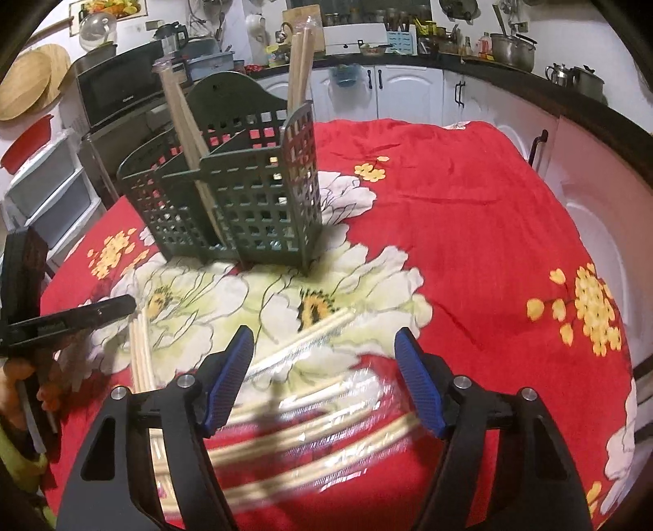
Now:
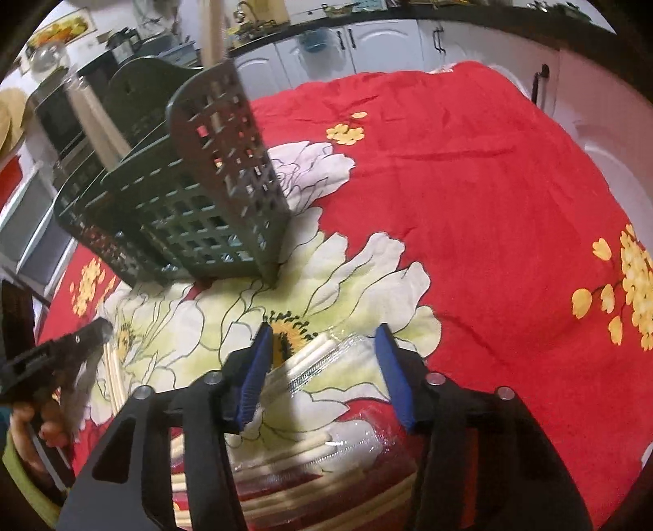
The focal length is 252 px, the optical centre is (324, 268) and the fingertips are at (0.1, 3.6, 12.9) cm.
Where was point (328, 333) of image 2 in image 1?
[348, 308]
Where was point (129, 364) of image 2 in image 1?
[161, 320]
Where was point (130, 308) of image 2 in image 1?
[170, 275]
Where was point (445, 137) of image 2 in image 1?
[447, 186]
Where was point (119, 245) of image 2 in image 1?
[177, 219]
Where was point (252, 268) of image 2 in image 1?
[294, 257]
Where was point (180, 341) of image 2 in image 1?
[222, 304]
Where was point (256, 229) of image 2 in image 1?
[305, 229]
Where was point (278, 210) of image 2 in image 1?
[316, 220]
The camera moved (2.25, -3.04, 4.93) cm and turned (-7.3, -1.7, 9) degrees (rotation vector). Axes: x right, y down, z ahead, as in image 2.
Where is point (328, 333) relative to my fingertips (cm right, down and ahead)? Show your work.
In image 1: (348, 308)
Lens distortion: small
With the camera's turn undone = (348, 308) rotated by (7.3, 1.7, -9) degrees = (359, 271)
Shift in y = 271 - 333 = -62 px
Pixels from centre = 271 - 268 = 3 px
Depth = (focal length * move down - pixels from centre * move ahead) / shift = (252 * (-3.04) - 3 * 4.93) / (-62) = (-766.08 - 14.79) / (-62) = -780.87 / (-62) = 12.6 cm
Right of the camera = (x - centre x) * depth / focal length = (328 - 324) * 12.6 / 252 = 0.2 cm
Down from the camera = (y - centre y) * depth / focal length = (333 - 268) * 12.6 / 252 = 3.2 cm
Offset = (right, down, depth) - fingertips = (0.2, 3.2, 12.6) - (0.1, 3.6, 12.9) = (0.1, -0.4, -0.3) cm
Between the fingers? yes
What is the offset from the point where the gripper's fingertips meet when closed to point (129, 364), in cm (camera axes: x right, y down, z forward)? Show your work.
In image 1: (161, 320)
Lens distortion: too large to triangulate
Depth by eye ~ 13.7 cm
Right of the camera ~ -14.8 cm
Down from the camera ~ 7.3 cm
Offset = (right, down, depth) - fingertips = (-14.8, 7.3, 13.7) - (0.1, 3.6, 12.9) = (-14.9, 3.7, 0.8) cm
Between the fingers? no
